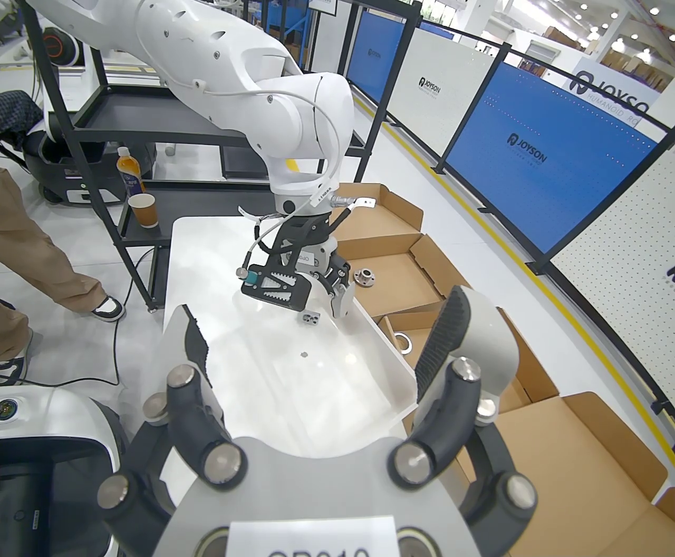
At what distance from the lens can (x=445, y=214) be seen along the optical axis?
1.95 m

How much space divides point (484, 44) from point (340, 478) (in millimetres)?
2998

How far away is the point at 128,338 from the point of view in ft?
3.22

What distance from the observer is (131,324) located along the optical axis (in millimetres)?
1019

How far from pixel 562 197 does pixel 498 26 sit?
8.000 ft

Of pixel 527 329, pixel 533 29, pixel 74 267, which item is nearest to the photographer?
pixel 74 267

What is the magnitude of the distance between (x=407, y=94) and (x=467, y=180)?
123.1cm

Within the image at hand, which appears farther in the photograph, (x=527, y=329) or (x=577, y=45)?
(x=577, y=45)

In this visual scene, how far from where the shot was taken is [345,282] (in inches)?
14.26

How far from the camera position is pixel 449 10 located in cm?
257.0

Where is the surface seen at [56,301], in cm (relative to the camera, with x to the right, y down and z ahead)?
(-102.2, 8.9, 89.0)

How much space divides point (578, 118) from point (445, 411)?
87.32 inches

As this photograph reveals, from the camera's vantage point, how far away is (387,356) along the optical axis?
1.372 feet

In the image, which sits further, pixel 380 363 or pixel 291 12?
pixel 291 12

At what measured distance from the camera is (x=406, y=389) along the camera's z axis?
398 mm

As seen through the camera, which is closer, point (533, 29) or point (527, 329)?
point (527, 329)

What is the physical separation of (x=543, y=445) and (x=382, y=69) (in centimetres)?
360.2

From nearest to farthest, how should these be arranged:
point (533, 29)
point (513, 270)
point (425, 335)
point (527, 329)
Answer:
point (425, 335)
point (527, 329)
point (513, 270)
point (533, 29)

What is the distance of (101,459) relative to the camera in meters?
0.56

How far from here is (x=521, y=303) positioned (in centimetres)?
150.9

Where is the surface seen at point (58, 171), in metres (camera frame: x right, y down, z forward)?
(-1.336, -0.520, 1.144)

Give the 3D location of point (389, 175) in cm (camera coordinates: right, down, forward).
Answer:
(49.8, -86.3, 216.0)

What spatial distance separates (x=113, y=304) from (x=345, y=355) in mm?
1050
